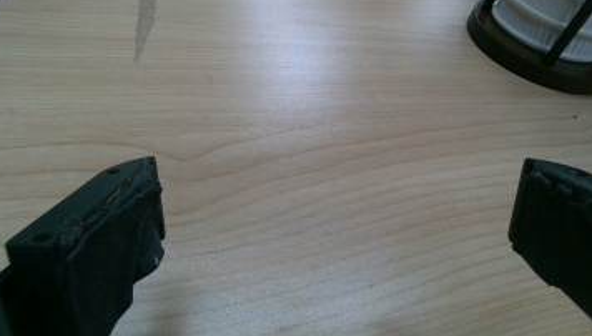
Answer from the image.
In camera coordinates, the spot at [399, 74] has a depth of 205 mm.
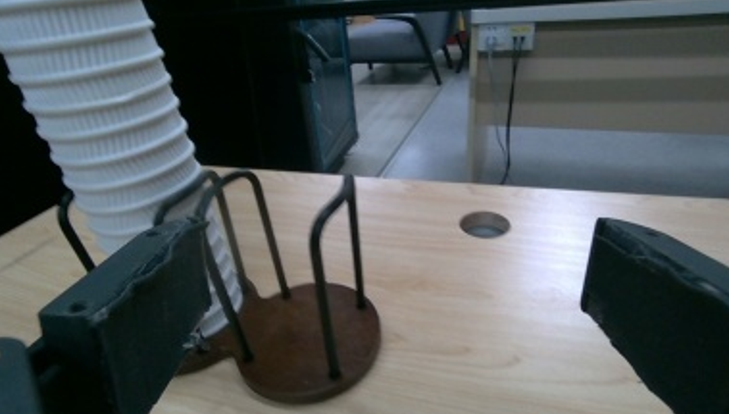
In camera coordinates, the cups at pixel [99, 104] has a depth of 217 mm.
